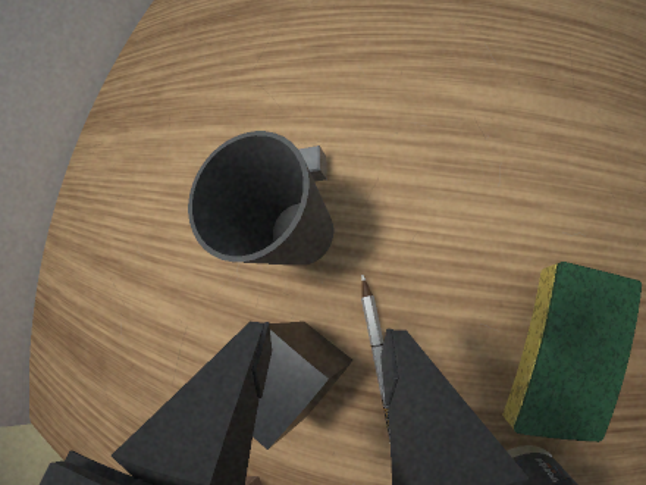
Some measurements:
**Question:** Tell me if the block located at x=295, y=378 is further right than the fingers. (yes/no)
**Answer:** no

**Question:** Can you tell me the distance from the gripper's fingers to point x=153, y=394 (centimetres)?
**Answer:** 25.9 centimetres

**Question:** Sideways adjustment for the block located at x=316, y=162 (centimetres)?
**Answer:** left by 1.5 centimetres

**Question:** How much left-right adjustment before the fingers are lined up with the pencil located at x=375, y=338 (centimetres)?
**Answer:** right by 3.0 centimetres

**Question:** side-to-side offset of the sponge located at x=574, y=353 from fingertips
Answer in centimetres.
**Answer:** right by 15.3 centimetres

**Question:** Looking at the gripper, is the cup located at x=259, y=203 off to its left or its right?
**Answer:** left

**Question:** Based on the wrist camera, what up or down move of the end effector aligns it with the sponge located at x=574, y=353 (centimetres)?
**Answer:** down by 5.5 centimetres

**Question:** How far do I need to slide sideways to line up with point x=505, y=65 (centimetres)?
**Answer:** right by 15.9 centimetres

